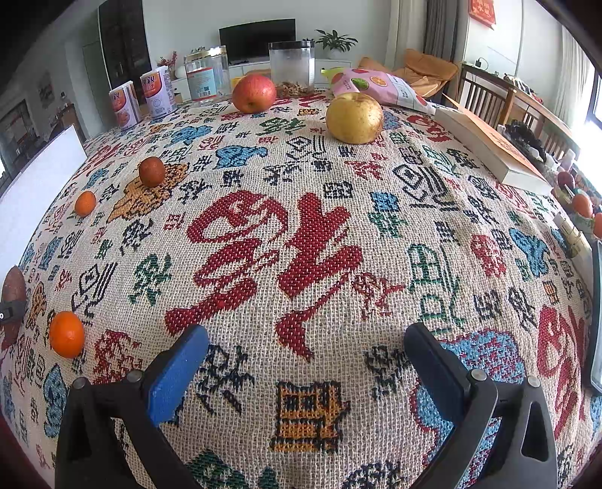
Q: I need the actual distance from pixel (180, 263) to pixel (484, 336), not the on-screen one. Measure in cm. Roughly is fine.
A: Straight line: 20 cm.
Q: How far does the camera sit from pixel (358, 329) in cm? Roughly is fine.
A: Maybe 11 cm.
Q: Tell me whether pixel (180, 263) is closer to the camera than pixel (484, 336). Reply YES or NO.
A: NO
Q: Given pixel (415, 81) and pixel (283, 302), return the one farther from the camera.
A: My answer is pixel (415, 81).
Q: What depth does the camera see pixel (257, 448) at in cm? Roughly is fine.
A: Approximately 8 cm.
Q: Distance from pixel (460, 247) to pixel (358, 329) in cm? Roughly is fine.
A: ~10 cm
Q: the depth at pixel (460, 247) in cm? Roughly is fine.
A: I'd estimate 14 cm.
